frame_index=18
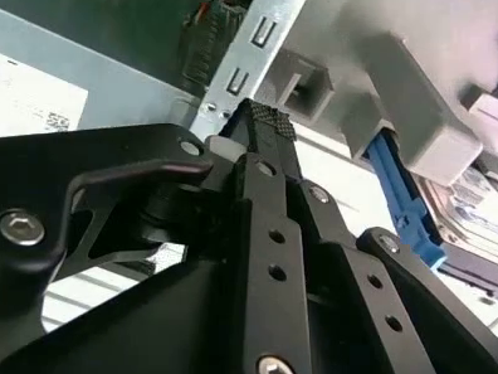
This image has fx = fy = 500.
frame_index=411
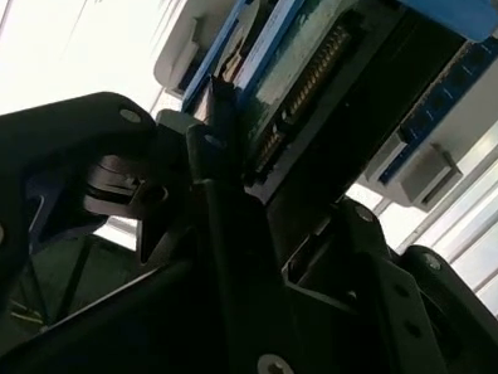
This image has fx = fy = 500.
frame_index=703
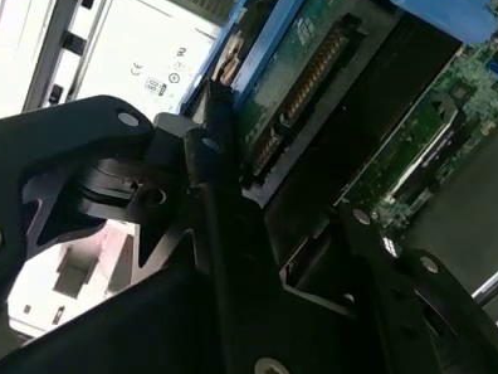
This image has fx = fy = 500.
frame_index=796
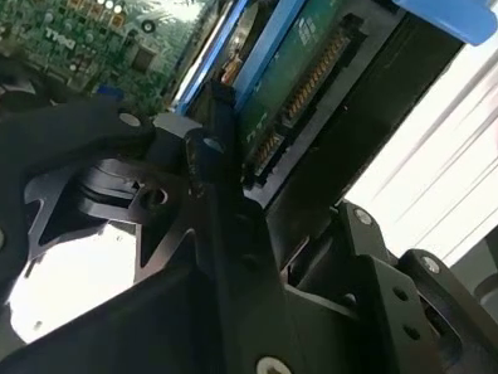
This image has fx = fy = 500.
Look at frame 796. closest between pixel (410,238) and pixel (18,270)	Pixel (18,270).
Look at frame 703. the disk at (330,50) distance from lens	4.3 in.
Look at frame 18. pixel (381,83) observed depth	12.9 in.
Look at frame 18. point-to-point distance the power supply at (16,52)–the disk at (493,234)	10.6 in.
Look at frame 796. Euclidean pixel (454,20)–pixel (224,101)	2.7 in.
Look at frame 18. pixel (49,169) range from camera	3.3 in.
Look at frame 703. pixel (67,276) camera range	22.7 in.
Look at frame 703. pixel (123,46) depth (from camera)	11.2 in.
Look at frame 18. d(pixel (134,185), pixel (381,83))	10.3 in.
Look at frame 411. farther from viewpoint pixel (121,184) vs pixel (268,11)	Pixel (268,11).
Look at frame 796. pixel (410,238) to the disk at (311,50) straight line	19.0 in.
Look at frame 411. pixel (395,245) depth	15.6 in.
